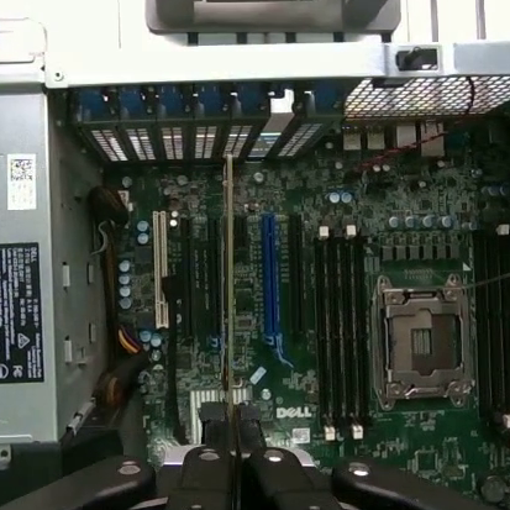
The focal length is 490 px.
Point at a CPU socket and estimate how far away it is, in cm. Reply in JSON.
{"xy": [421, 324], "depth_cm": 36.8}
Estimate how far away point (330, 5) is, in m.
0.389
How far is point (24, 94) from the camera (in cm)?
22.4
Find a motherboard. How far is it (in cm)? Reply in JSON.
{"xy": [380, 279], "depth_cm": 37.1}
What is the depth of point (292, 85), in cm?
25.8
